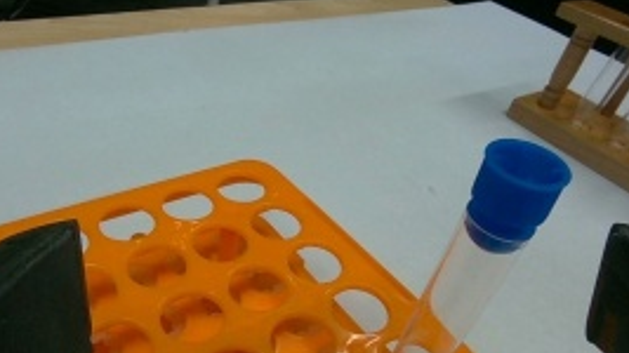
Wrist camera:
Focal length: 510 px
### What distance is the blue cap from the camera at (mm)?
97

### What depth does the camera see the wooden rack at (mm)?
370

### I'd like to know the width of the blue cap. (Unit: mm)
15

